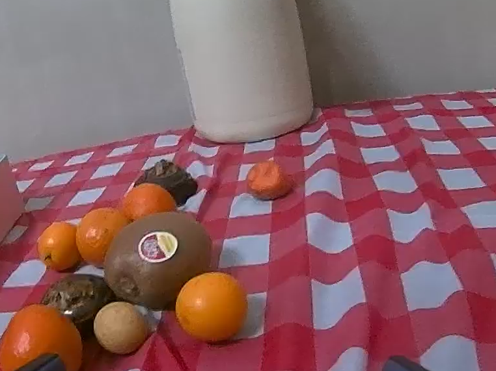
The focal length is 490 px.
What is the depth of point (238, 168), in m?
0.403
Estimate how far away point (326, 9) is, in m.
0.496
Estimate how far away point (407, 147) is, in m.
0.365
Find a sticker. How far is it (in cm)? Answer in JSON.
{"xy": [156, 247], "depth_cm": 23.2}
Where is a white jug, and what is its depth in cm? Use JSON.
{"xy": [235, 18], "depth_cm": 39.5}
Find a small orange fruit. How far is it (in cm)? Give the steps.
Pixel: (210, 303)
Edges: (175, 307), (247, 307)
Size in the image = 247 − 175 = 72 px
Actual size ≈ 3.1 cm
Distance from the camera = focal length × actual size / size in the image = 490 × 3.1 / 72 = 21.1 cm
